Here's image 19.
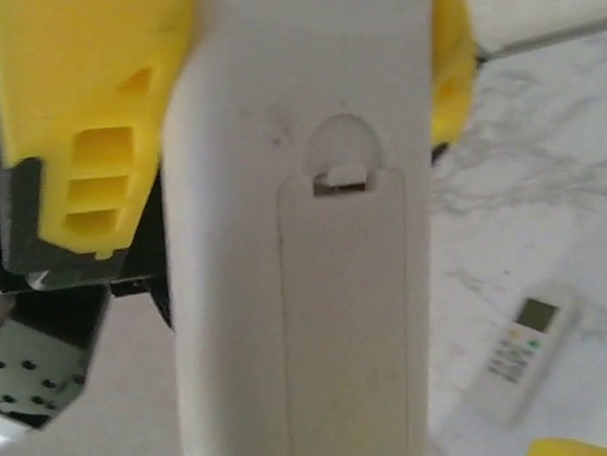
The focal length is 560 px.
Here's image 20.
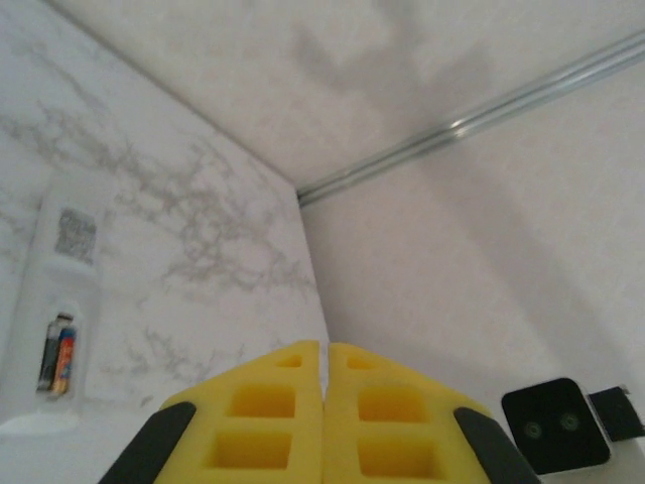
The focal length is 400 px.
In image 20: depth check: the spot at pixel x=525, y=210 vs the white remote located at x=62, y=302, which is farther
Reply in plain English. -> Between the spot at pixel x=525, y=210 and the white remote located at x=62, y=302, the one lying at greater depth is the spot at pixel x=525, y=210.
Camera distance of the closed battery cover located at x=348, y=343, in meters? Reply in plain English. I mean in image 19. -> The closed battery cover located at x=348, y=343 is at a depth of 0.095 m.
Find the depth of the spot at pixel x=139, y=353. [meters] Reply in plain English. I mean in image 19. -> The distance from the camera to the spot at pixel x=139, y=353 is 0.736 m.
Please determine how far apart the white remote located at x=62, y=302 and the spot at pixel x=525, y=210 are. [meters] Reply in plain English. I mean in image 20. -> The spot at pixel x=525, y=210 lies at a distance from the white remote located at x=62, y=302 of about 0.699 m.
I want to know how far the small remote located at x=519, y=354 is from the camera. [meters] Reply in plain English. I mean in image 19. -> The photo places the small remote located at x=519, y=354 at a depth of 0.527 m.
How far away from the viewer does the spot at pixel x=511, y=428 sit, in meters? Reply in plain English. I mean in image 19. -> The spot at pixel x=511, y=428 is at a depth of 0.512 m.
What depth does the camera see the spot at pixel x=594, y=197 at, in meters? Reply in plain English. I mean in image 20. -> Relative to the camera, the spot at pixel x=594, y=197 sits at a depth of 0.657 m.
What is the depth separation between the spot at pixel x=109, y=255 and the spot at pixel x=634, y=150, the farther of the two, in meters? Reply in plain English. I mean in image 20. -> The depth of the spot at pixel x=634, y=150 minus the depth of the spot at pixel x=109, y=255 comes out to 0.289 m.
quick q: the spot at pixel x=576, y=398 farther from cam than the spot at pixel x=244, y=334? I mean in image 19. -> yes
